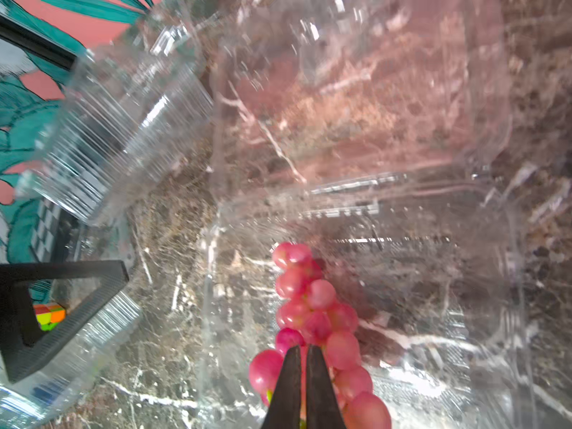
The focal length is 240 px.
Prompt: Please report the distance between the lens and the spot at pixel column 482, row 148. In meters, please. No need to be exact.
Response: It's about 0.13 m away.

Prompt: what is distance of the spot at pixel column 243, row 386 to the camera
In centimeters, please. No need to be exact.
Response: Looks like 21 cm.

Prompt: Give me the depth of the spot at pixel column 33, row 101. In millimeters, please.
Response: Approximately 540 mm.

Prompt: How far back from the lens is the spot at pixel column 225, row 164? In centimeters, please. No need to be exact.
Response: The depth is 26 cm.

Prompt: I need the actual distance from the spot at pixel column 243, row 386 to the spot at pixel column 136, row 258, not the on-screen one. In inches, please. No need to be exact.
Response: I get 9 in.

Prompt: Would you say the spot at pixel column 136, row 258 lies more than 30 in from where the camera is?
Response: no

